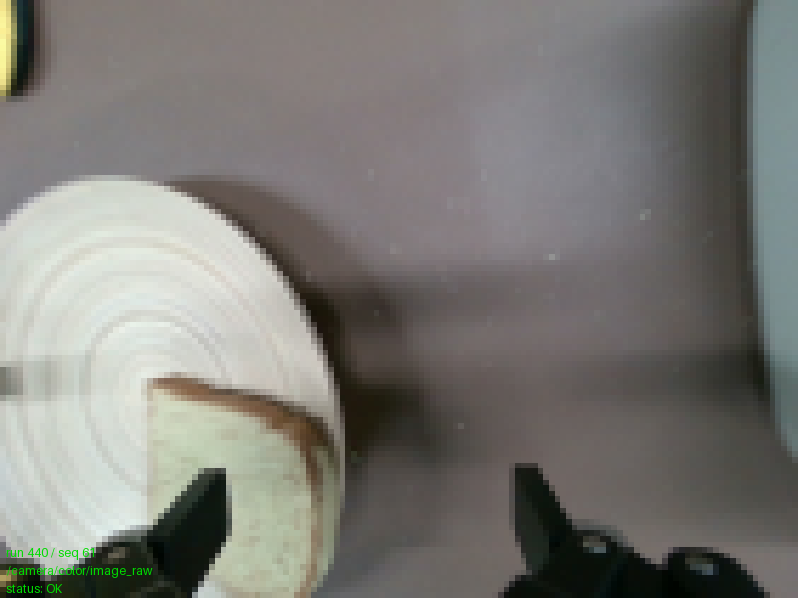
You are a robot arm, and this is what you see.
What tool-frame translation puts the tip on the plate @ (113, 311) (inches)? left 7 inches, then up 1 inch, then forward 7 inches
